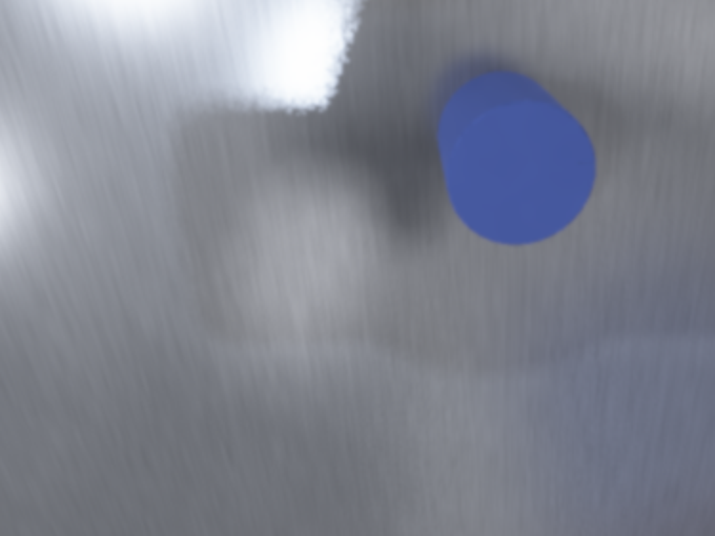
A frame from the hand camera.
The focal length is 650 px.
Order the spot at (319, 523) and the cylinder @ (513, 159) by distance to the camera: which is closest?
cylinder @ (513, 159)

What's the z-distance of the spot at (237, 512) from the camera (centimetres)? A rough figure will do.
19

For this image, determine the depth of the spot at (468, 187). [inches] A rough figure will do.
4

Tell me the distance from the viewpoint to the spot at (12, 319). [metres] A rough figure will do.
0.16

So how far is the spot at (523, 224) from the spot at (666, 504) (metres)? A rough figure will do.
0.12

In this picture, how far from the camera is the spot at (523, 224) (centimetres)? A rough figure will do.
11

